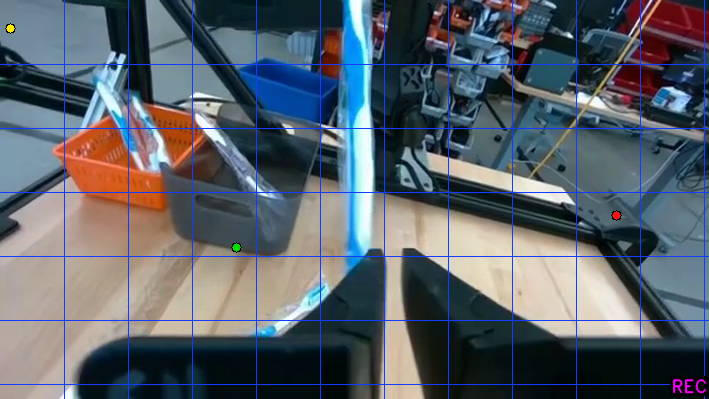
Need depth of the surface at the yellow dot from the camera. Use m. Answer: 2.70 metres
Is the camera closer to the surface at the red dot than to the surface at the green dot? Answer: No
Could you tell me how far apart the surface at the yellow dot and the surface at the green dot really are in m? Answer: 3.69 metres
